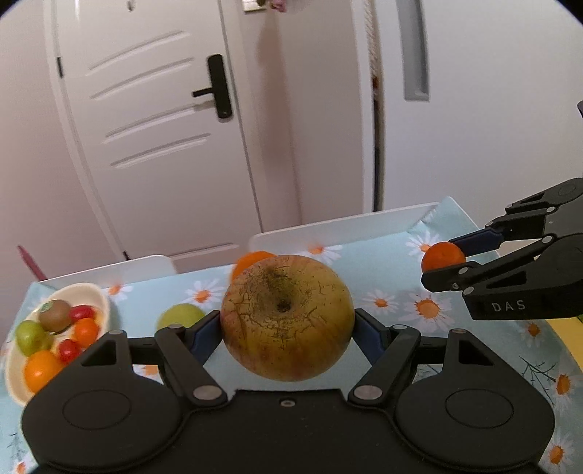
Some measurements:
depth at the cream bowl at (91, 292):
29 cm
closer: the large yellow-brown apple at (288, 317) or the black handle at (219, 88):
the large yellow-brown apple
the cream bowl at (91, 292) distance from the green fruit at (180, 315):
18 cm
the green fruit at (180, 315) observed depth:
22 cm
sensor-to-surface at (184, 270) distance:
142 cm
est. distance the black handle at (219, 88) to the large yellow-brown apple at (288, 317):
107 cm
measured depth of the white door at (153, 128):
96 cm
the surface at (367, 56) depth (from camera):
28 cm
